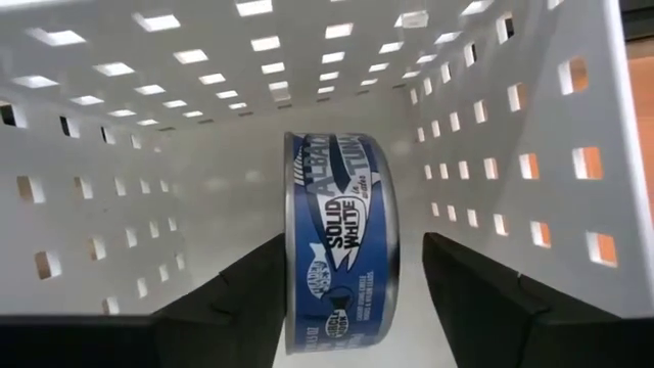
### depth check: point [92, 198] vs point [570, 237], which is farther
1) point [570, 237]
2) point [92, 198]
2) point [92, 198]

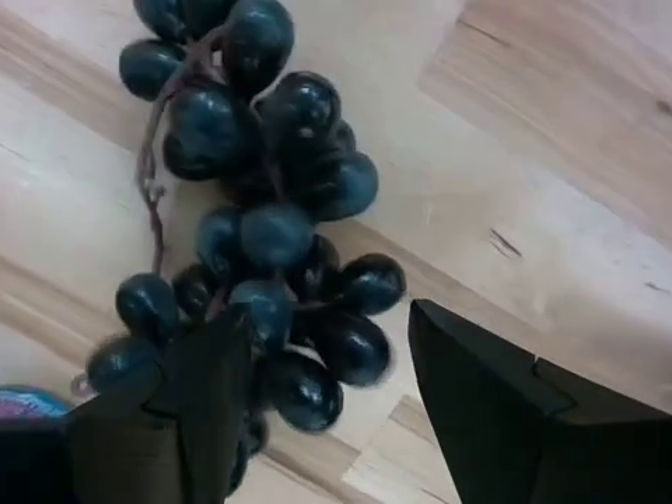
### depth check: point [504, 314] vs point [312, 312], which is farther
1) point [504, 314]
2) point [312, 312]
1) point [504, 314]

